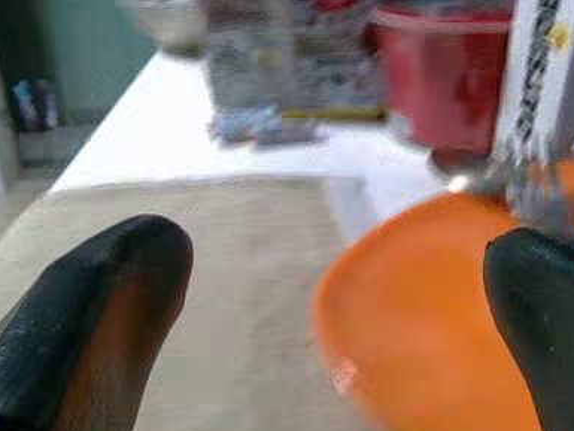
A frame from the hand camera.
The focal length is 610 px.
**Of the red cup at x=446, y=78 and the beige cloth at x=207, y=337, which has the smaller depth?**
The beige cloth.

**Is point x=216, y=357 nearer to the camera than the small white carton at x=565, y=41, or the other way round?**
Point x=216, y=357.

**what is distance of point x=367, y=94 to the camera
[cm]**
Approx. 43.9 cm.

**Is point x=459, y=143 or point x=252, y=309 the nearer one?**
Point x=252, y=309.

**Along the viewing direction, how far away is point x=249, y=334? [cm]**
Approx. 23.1 cm.

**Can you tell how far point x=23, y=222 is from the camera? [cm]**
Approx. 32.8 cm.

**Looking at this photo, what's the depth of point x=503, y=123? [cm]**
Approx. 35.1 cm.

